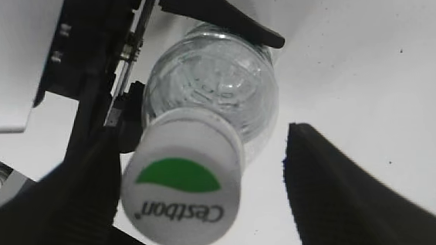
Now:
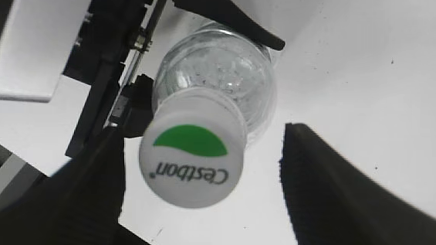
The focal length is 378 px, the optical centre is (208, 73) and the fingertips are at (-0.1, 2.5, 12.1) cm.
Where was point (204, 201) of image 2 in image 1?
[199, 241]
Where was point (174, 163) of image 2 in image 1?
[160, 201]
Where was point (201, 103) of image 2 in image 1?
[188, 129]
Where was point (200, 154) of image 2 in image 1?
[190, 190]
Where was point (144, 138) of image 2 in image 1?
[126, 175]
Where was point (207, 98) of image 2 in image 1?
[195, 121]
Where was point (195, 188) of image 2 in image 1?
[187, 228]
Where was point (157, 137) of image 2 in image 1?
[140, 173]
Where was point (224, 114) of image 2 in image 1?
[216, 140]
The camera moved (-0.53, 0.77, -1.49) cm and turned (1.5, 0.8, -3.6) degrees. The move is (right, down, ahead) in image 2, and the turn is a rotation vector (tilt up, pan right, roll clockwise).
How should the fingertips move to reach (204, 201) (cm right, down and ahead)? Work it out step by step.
In image 1: (199, 241)
Lens distortion: small
Corrected for the turn = (199, 241) rotated by (-1.5, -0.8, 3.6) degrees = (183, 252)
Shift in y = 252 − 201 = 51 px
Pixels from centre = 252 − 73 = 179 px
Depth = (focal length × move down − pixels from centre × move ahead) / shift = (378 × 0.77 − 179 × (-1.49)) / 51 = (291.06 − (-266.71)) / 51 = 557.77 / 51 = 10.9 cm
Right of the camera = (x − centre x) × depth / focal length = (204 − 208) × 10.9 / 378 = -0.1 cm
Down from the camera = (y − centre y) × depth / focal length = (201 − 73) × 10.9 / 378 = 3.7 cm
Offset = (right, down, depth) − fingertips = (-0.1, 3.7, 10.9) − (-0.1, 2.5, 12.1) = (0.0, 1.2, -1.2) cm
Between the fingers? yes
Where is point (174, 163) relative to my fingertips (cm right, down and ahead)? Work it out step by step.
In image 1: (160, 201)
Lens distortion: small
Corrected for the turn = (160, 201) rotated by (-1.5, -0.8, 3.6) degrees = (146, 209)
Shift in y = 209 − 163 = 46 px
Pixels from centre = 209 − 73 = 136 px
Depth = (focal length × move down − pixels from centre × move ahead) / shift = (378 × 0.77 − 136 × (-1.49)) / 46 = (291.06 − (-202.64)) / 46 = 493.7 / 46 = 10.7 cm
Right of the camera = (x − centre x) × depth / focal length = (174 − 208) × 10.7 / 378 = -1.0 cm
Down from the camera = (y − centre y) × depth / focal length = (163 − 73) × 10.7 / 378 = 2.5 cm
Offset = (right, down, depth) − fingertips = (-1.0, 2.5, 10.7) − (-0.1, 2.5, 12.1) = (-0.9, 0.0, -1.4) cm
Between the fingers? yes
